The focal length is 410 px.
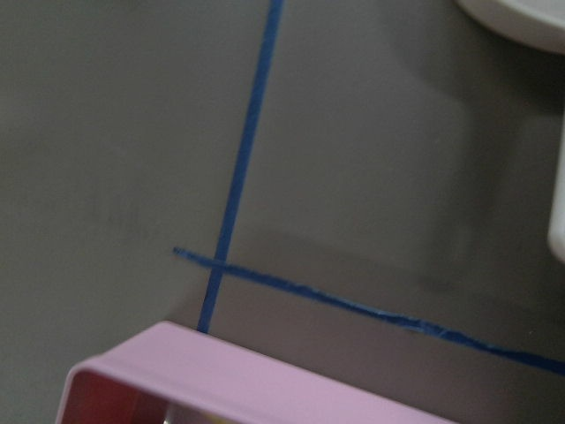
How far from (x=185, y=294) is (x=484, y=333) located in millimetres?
234

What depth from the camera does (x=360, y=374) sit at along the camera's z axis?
32.3 cm

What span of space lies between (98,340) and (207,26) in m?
0.28

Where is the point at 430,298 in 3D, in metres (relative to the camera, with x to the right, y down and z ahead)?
(0.112, 0.063, 0.311)

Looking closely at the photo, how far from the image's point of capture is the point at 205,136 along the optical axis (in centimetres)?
32.5

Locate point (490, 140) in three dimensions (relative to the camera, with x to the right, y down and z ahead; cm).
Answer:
(14.9, -5.3, 29.5)

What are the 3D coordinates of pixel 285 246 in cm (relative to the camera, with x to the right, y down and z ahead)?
(0.2, 2.5, 32.3)

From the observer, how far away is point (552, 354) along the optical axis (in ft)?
0.99

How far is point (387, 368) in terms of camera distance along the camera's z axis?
32.0 cm

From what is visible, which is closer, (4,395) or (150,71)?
(150,71)

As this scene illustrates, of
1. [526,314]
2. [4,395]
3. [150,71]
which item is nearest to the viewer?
[526,314]

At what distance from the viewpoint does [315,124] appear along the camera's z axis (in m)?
0.31

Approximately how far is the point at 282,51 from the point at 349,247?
0.16 metres

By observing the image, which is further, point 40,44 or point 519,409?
point 40,44

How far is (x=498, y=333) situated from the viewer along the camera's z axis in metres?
0.31

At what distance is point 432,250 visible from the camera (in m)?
0.31

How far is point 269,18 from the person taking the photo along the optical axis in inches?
12.10

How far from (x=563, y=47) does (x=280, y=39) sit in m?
0.19

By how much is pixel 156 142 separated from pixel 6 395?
27.5 centimetres

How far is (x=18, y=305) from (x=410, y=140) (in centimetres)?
36.2

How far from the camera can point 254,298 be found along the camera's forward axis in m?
0.33

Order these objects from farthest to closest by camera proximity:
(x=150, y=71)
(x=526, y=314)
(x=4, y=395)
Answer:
1. (x=4, y=395)
2. (x=150, y=71)
3. (x=526, y=314)

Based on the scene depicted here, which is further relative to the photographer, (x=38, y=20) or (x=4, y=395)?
(x=4, y=395)
